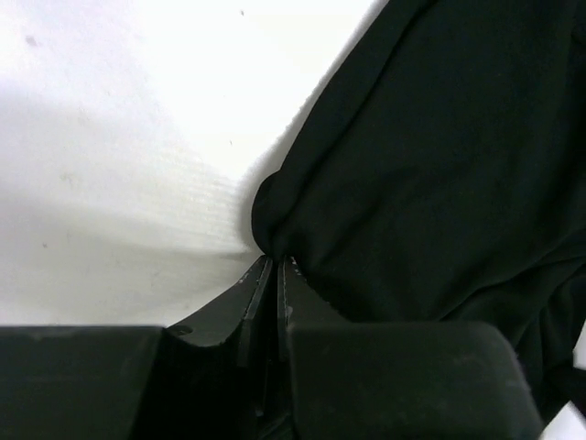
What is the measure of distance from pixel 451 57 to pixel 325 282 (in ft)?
0.37

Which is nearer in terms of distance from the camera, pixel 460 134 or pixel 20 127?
pixel 20 127

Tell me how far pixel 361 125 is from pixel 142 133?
8.6 centimetres

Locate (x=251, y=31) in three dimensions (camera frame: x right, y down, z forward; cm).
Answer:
(-1.3, -7.0, 12.8)

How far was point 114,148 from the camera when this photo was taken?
0.404ft

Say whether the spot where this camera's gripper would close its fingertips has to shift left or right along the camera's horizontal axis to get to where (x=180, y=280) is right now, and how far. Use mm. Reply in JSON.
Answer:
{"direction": "left", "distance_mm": 38}

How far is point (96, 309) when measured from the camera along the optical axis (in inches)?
5.31

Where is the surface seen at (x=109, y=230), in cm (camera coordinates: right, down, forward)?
(-6.4, 0.2, 12.9)

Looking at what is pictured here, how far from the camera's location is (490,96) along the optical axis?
166 millimetres

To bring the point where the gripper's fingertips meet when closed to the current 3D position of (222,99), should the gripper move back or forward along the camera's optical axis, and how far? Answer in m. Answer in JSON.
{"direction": "back", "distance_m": 0.018}

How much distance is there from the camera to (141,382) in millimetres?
32

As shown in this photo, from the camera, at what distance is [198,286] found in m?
0.15

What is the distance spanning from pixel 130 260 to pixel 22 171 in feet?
0.15

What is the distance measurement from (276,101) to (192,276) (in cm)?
7.7

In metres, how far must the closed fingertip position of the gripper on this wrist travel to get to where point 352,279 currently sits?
0.04

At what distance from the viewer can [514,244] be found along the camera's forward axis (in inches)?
7.54

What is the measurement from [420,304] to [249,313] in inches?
4.87

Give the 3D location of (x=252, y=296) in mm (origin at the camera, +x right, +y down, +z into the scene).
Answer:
(-9, 20, 98)

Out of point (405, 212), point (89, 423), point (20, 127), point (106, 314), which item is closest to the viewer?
point (89, 423)

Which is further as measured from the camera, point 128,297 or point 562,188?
point 562,188

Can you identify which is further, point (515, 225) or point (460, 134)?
point (515, 225)

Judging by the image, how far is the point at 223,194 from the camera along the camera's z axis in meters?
0.14

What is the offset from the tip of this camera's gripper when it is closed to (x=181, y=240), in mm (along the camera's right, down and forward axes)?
(-36, -11, -10)

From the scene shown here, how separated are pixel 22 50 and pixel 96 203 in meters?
0.05

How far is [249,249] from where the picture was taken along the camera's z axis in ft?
0.49

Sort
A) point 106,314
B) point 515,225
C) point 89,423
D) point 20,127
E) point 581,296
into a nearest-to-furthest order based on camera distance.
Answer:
point 89,423 < point 20,127 < point 106,314 < point 515,225 < point 581,296

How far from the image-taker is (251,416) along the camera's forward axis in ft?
0.27
